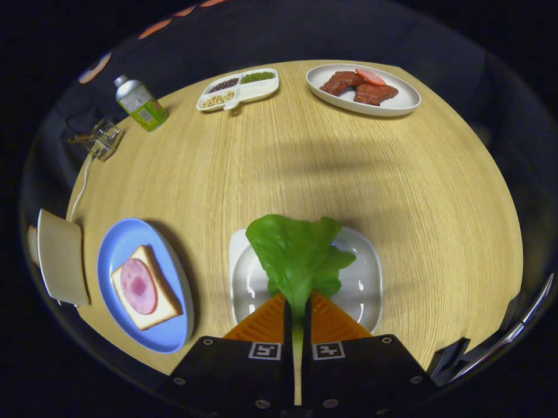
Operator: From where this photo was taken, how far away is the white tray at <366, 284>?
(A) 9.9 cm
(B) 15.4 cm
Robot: B
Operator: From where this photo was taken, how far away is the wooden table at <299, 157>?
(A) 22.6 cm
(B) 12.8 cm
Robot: A
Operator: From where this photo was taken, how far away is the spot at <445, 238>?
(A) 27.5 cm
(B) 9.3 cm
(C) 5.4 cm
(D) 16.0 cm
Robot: D
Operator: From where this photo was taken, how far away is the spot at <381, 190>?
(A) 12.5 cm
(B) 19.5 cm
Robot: B
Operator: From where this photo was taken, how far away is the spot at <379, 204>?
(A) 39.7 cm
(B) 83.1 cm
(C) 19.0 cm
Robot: C
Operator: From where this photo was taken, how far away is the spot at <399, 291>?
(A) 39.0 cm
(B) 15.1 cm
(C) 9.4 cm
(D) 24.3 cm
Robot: B
